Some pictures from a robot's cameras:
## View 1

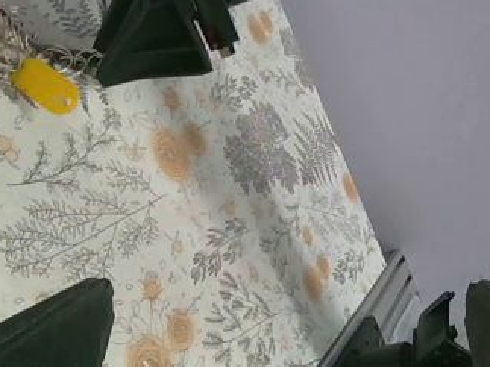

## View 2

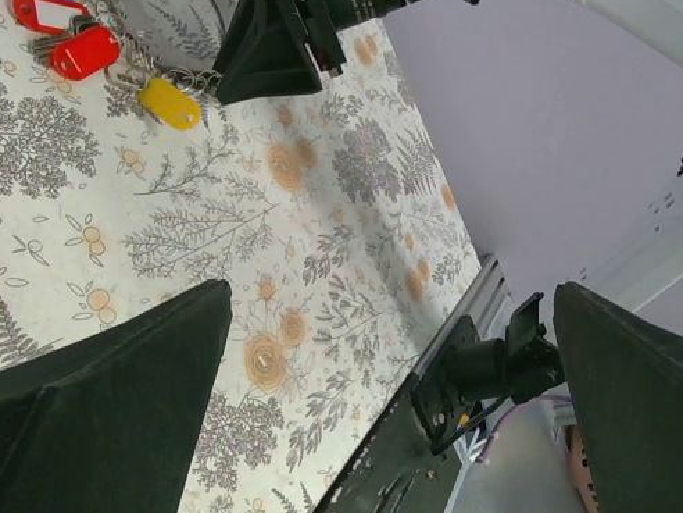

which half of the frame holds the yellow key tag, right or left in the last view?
left
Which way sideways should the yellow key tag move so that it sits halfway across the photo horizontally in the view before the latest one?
right
